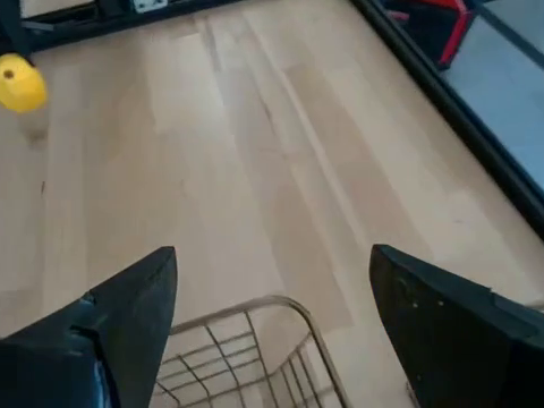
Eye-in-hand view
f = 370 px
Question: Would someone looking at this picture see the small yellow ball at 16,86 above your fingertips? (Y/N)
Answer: Y

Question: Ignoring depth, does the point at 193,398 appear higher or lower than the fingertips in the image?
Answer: lower

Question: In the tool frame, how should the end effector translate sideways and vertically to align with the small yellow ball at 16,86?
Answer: 0.207 m left; 0.038 m up

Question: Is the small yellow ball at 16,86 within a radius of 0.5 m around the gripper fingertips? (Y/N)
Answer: Y

